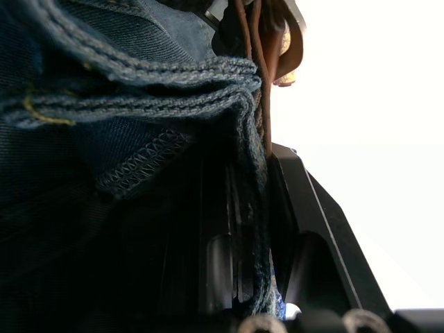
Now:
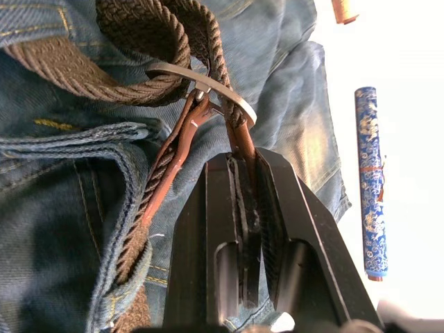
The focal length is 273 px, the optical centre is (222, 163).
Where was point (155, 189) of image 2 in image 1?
moved
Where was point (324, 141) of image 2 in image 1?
hidden
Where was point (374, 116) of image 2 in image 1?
hidden
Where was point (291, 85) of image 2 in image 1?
hidden
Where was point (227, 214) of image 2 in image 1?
on the gripper
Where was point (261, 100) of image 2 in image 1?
hidden
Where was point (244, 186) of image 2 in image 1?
on the gripper
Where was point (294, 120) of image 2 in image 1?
hidden
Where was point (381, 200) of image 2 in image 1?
hidden
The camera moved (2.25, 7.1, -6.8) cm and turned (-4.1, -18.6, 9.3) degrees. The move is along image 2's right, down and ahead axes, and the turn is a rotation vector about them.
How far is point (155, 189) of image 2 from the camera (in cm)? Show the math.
Match in image 1: it moved, so can't triangulate
Depth ≈ 10.0 cm
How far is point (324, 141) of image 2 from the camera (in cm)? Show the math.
Match in image 1: hidden, so can't triangulate
Depth ≈ 41.5 cm
